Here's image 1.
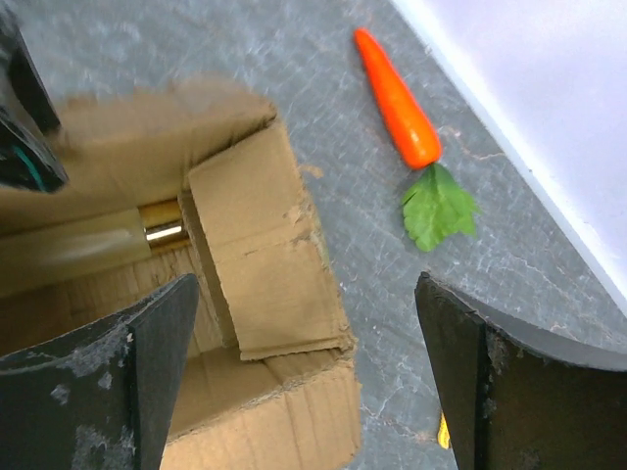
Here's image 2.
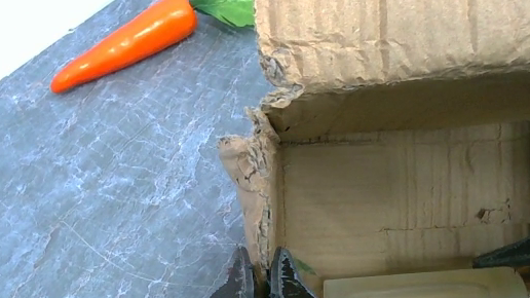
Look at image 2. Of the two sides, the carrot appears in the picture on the left.
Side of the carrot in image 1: right.
